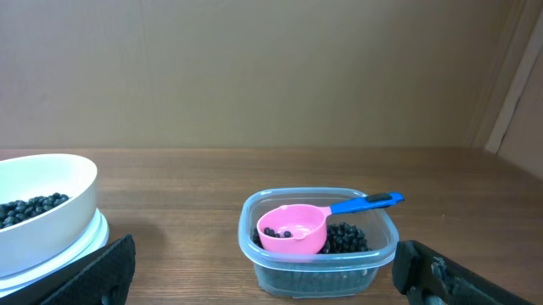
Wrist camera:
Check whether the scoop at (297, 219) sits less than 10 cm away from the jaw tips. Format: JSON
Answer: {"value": false}
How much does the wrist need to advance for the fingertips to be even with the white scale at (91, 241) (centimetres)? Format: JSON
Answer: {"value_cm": 17.1}
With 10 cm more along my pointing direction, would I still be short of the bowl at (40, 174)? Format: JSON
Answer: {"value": true}
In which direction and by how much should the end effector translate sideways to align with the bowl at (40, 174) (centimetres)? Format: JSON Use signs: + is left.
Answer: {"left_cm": 29.9}
